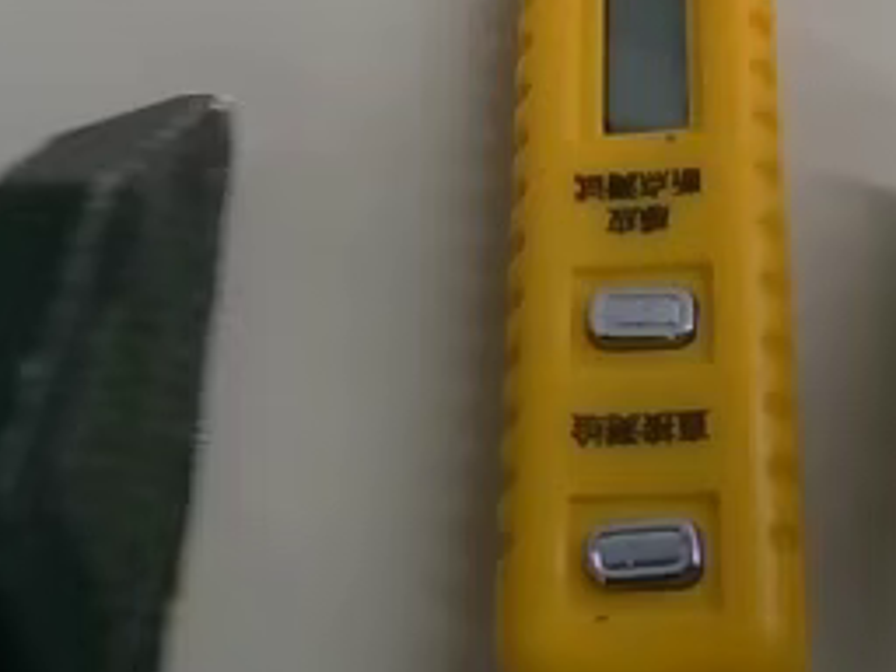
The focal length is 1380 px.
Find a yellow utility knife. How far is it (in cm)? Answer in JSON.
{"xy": [652, 558], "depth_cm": 8.2}
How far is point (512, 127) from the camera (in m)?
0.103
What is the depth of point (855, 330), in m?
0.098
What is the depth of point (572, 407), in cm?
8.6
